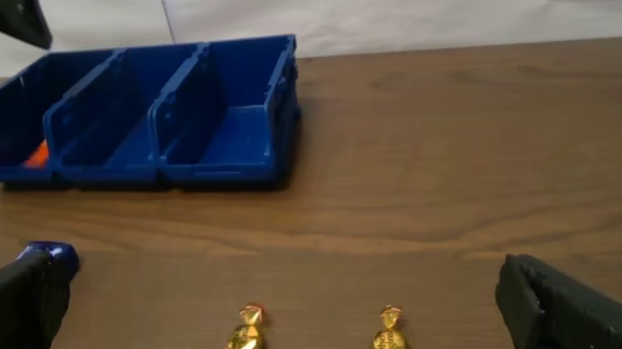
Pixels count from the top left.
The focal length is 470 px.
- Is the target, the gold candy seen at (389, 344), left or right of where the fingers are?
- right
- With 3.6 cm more along my pointing direction, would I still be short of the gold candy seen at (389, 344)? Answer yes or no.
- yes
- To line the tool tip up with the gold candy seen at (389, 344), do you move up or down in the image?
- down
